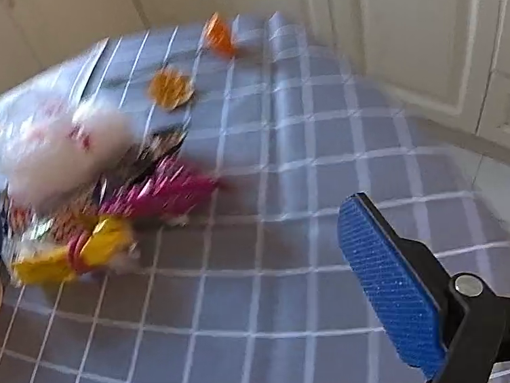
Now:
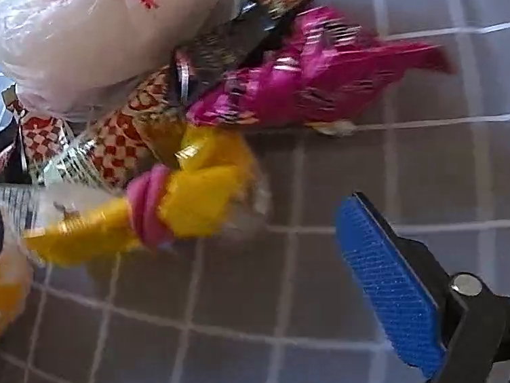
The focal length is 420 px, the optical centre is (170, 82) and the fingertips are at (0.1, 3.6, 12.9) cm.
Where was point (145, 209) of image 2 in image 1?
[74, 251]
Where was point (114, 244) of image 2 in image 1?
[59, 271]
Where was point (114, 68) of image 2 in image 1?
[67, 182]
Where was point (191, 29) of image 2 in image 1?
[112, 164]
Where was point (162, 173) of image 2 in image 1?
[85, 235]
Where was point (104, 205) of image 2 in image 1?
[54, 249]
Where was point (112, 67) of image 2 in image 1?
[65, 181]
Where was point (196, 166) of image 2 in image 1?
[102, 232]
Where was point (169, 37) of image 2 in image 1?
[99, 167]
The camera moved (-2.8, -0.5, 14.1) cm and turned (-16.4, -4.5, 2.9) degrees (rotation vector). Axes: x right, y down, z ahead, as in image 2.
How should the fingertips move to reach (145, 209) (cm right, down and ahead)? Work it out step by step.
In image 1: (74, 251)
Lens distortion: too large to triangulate
Depth ≈ 12.4 cm
Right of the camera ≈ -0.8 cm
Down from the camera ≈ 3.9 cm
Offset = (right, down, depth) - fingertips = (-0.8, 3.9, 12.4) - (0.1, 3.6, 12.9) = (-0.9, 0.3, -0.5) cm
If I closed now, would that point be between the fingertips? yes
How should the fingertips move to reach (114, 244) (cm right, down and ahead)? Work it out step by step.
In image 1: (59, 271)
Lens distortion: too large to triangulate
Depth ≈ 12.9 cm
Right of the camera ≈ -1.8 cm
Down from the camera ≈ 5.3 cm
Offset = (right, down, depth) - fingertips = (-1.8, 5.3, 12.9) - (0.1, 3.6, 12.9) = (-1.9, 1.7, 0.0) cm
If I closed now, would that point be between the fingertips? maybe
